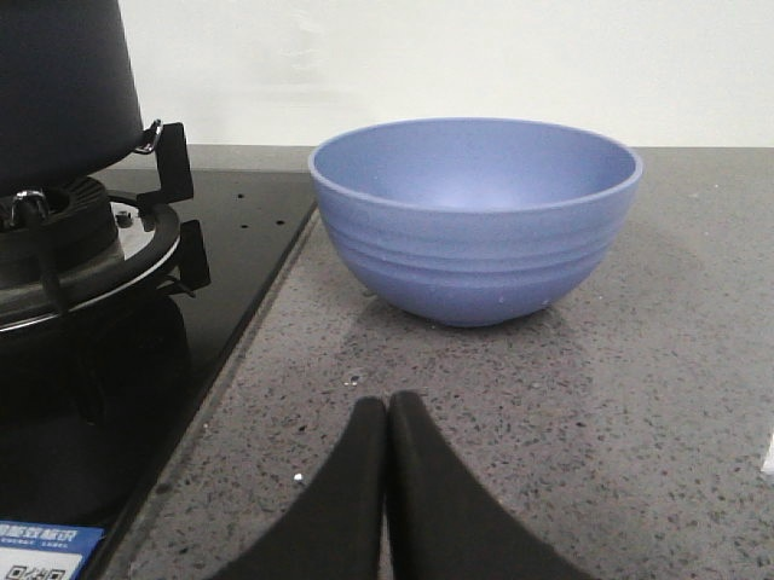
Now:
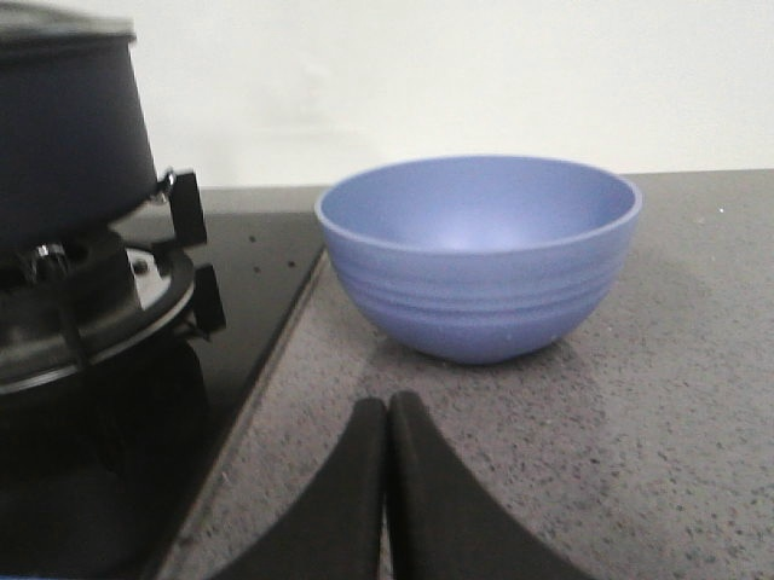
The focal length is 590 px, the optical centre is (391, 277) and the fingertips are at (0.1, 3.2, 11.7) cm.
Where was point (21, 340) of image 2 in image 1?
[1, 284]
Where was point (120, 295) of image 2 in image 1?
[102, 245]
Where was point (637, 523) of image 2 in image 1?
[620, 486]
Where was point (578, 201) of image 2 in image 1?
[578, 166]
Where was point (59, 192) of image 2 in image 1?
[41, 137]
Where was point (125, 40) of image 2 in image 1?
out of view
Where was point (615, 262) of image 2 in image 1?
[613, 228]
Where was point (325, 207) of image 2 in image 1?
[318, 162]
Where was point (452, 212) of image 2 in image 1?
[449, 172]
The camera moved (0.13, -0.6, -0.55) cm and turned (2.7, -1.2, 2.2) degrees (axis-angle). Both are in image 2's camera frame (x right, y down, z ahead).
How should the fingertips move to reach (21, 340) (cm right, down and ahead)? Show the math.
In image 1: (1, 284)
Lens distortion: small, but the point shifts too little to triangulate reliably
Depth by eye ≈ 29.8 cm
Right of the camera ≈ -18.5 cm
Down from the camera ≈ 3.1 cm
From the fingertips = (right, down, depth) − fingertips = (-18.5, 3.1, 29.8) − (0.1, 3.2, 11.7) = (-18.6, -0.1, 18.1) cm
Would the fingertips close on that exact spot? no
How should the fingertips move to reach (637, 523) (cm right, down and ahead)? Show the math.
In image 1: (620, 486)
Lens distortion: small, but the point shifts too little to triangulate reliably
Depth by eye ≈ 19.2 cm
Right of the camera = (x − centre x) × depth ÷ focal length = (637 − 391) × 19.2 ÷ 590 = 8.0 cm
Down from the camera = (y − centre y) × depth ÷ focal length = (523 − 277) × 19.2 ÷ 590 = 8.0 cm
From the fingertips = (right, down, depth) − fingertips = (8.0, 8.0, 19.2) − (0.1, 3.2, 11.7) = (7.9, 4.8, 7.5) cm
Would the fingertips close on that exact spot? no
